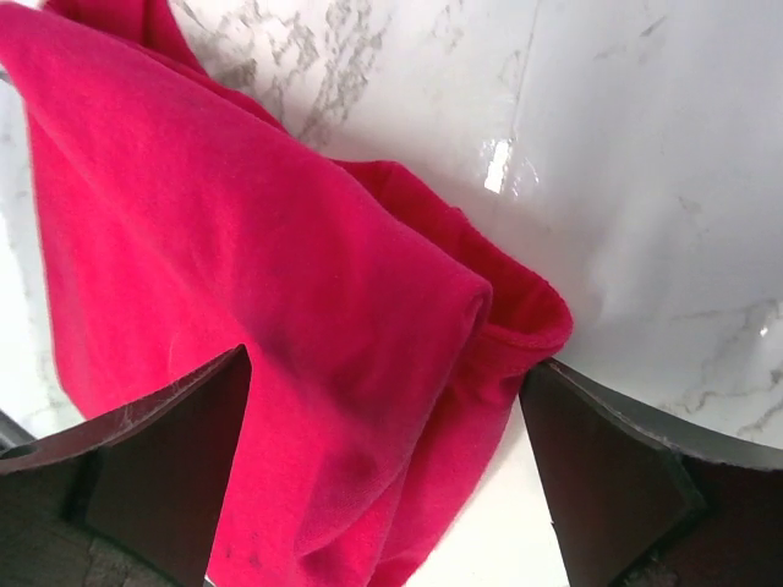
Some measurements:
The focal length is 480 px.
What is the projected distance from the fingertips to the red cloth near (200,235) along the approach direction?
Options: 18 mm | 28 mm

28 mm

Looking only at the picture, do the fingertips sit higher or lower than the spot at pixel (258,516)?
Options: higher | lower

higher

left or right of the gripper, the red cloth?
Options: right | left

left

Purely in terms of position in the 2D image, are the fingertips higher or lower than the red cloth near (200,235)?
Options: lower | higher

lower

